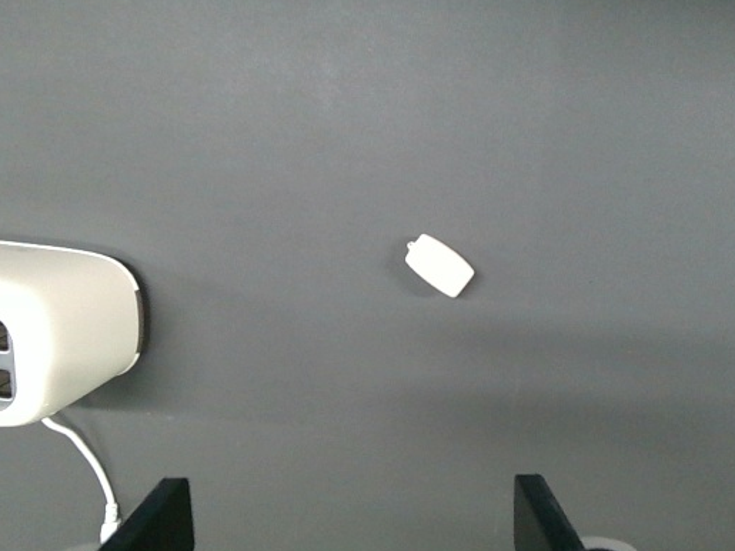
[request] Which has the larger depth value, point (605,320) or point (149,503)?
[reply] Point (605,320)
[request] How far is point (571,254) from point (284,104)? Round it.
[reply] 32 cm
[request] distance camera point (336,214)
Round it.
[reply] 56 cm
[request] Quick sanity check: point (571,254) more than 80 cm out from the camera? Answer yes or no.
[reply] No
